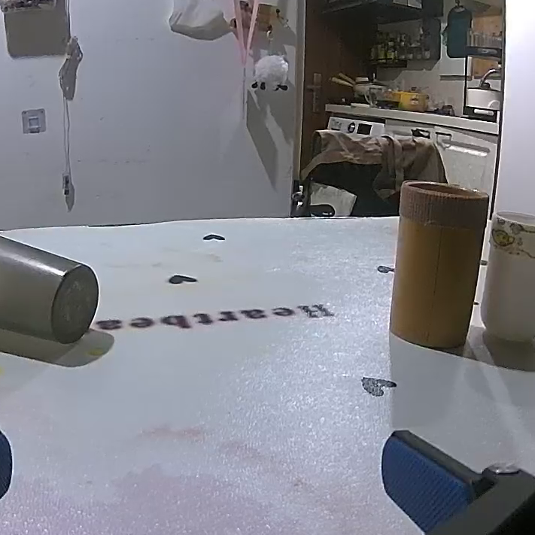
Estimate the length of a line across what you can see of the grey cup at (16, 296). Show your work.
Actual size ≈ 6.5 cm
Endpoints: (5, 330), (33, 247)
Apparent size = √((33 - 5)² + (330 - 247)²) = 88 px
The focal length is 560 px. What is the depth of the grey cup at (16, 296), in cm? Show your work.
Distance = focal length · actual size / apparent size = 560 · 6.5 / 88 = 41.4 cm
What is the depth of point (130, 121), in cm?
126.6
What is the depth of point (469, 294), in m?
0.395
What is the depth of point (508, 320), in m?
0.402
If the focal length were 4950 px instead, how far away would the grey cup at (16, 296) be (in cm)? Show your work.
Distance = focal length · actual size / apparent size = 4950 · 6.5 / 88 = 365.6 cm
